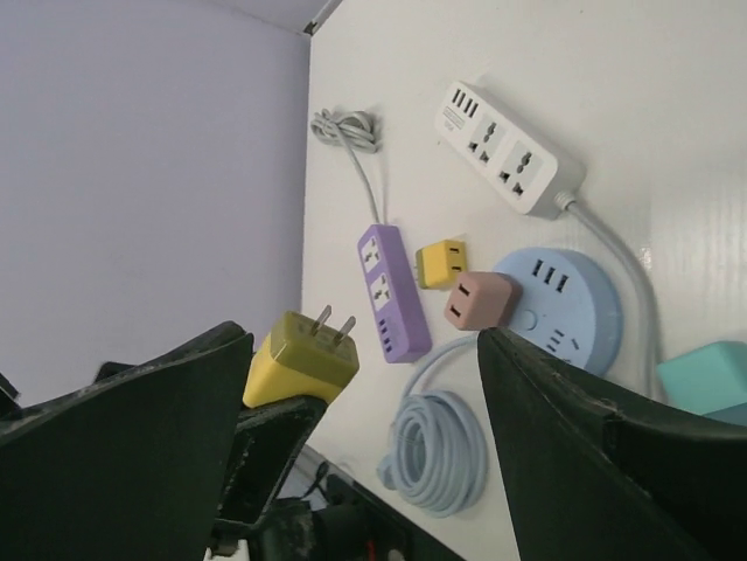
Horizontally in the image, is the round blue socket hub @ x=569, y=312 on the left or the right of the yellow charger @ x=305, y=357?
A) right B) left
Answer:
A
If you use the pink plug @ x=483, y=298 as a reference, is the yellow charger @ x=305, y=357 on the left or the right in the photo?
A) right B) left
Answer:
B
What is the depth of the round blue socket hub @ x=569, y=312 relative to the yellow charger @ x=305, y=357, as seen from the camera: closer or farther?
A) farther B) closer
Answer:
A
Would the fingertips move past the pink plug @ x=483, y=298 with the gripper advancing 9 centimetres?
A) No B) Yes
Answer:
A
